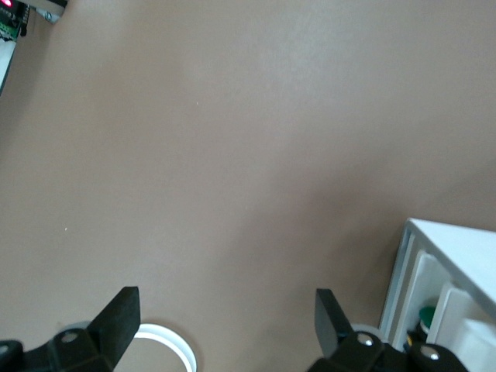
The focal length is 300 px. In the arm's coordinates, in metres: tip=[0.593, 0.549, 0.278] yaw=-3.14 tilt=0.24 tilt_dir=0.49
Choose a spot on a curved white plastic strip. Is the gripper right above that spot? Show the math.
Curved white plastic strip: at (156, 332)
Spot straight below the gripper: (281, 185)
Offset right in the picture ≈ -0.216 m
Offset up in the picture ≈ -0.274 m
Picture right, in the arm's axes = (cos(yaw), sin(yaw)) = (cos(-3.14), sin(-3.14)) = (-1.000, -0.002)
Picture up, in the arm's axes = (-sin(yaw), cos(yaw)) = (0.002, -1.000)
Move = offset right × picture right + offset up × picture up = -0.216 × (-1.000, -0.002) + (-0.274) × (0.002, -1.000) = (0.215, 0.274) m
Goal = tip + move = (0.593, 0.549) + (0.215, 0.274) = (0.808, 0.823) m
Length of the move = √(0.215² + 0.274²) = 0.348 m
Lined up (within 0.02 m)? 0.348 ≥ 0.02, so no
